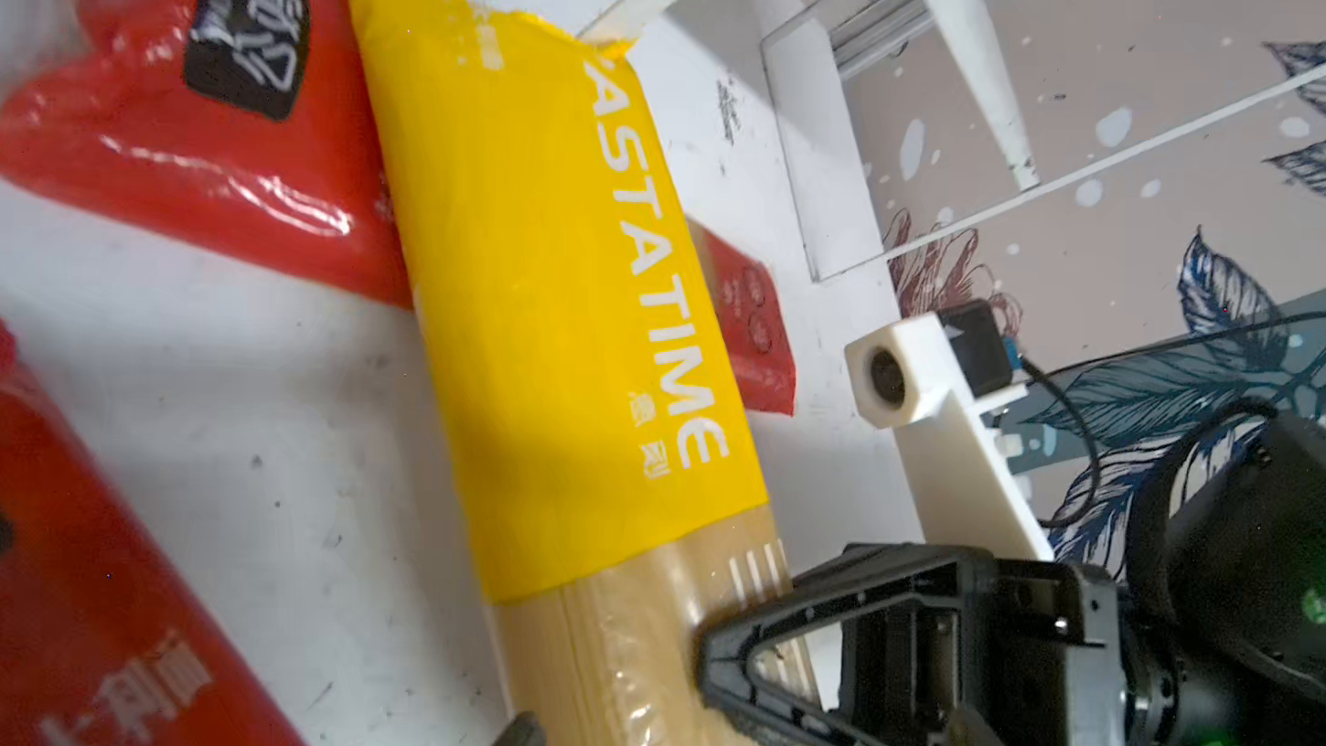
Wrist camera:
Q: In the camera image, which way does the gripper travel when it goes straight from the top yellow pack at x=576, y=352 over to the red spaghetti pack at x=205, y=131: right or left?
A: Left.
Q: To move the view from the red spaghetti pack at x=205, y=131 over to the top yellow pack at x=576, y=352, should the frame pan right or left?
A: Right.
